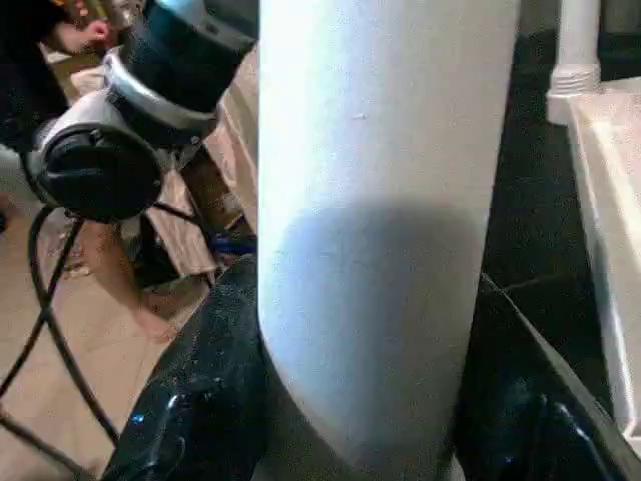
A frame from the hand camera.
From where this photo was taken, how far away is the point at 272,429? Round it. Approx. 3 inches.
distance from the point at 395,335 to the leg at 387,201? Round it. Approx. 1 inch.
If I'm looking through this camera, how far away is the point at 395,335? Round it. Approx. 3 inches.
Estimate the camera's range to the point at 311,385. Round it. Approx. 3 inches.
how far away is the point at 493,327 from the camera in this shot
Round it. Approx. 3 inches.
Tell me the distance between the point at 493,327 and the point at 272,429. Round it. Approx. 2 inches.
